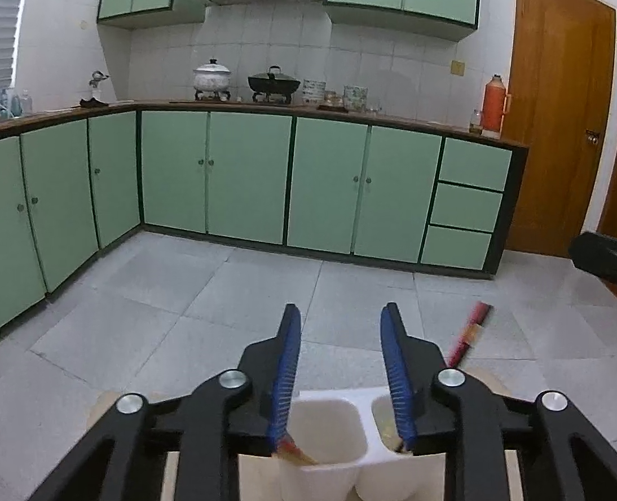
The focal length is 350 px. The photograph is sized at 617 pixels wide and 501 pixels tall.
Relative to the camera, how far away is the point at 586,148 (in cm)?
181.1

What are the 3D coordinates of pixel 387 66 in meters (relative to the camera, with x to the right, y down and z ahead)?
(0.473, -1.129, 1.877)

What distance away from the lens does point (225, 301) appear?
4.823ft

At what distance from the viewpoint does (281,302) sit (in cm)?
150.6

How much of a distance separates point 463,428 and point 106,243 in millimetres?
1968

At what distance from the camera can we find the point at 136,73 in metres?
2.124

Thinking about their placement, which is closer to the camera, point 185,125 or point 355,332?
point 355,332

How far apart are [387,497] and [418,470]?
6.7 cm

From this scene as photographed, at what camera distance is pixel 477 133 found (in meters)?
1.511

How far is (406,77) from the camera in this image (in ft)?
6.187

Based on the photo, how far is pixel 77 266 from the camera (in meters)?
1.429

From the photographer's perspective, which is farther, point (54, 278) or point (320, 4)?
point (320, 4)

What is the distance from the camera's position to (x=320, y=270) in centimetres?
179.0

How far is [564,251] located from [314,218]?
6.548 ft

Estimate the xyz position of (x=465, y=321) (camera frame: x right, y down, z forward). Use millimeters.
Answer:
(704, 335, 1443)

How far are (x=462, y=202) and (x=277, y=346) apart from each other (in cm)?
172.9

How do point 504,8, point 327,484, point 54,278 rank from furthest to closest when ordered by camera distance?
point 504,8 > point 54,278 > point 327,484
